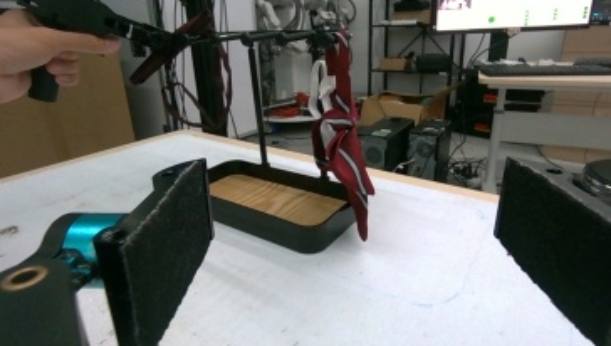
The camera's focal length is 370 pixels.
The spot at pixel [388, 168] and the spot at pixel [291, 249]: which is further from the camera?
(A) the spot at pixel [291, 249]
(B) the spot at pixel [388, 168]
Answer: (B)
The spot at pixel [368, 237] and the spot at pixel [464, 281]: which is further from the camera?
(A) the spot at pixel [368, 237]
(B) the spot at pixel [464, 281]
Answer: (A)
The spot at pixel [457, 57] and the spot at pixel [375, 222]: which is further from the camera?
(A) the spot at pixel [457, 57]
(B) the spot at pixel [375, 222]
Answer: (A)
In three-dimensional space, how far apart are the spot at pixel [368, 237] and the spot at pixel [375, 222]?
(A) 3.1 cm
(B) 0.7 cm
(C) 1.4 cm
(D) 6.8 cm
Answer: (A)
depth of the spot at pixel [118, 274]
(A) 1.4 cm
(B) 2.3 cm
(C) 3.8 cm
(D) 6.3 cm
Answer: (D)
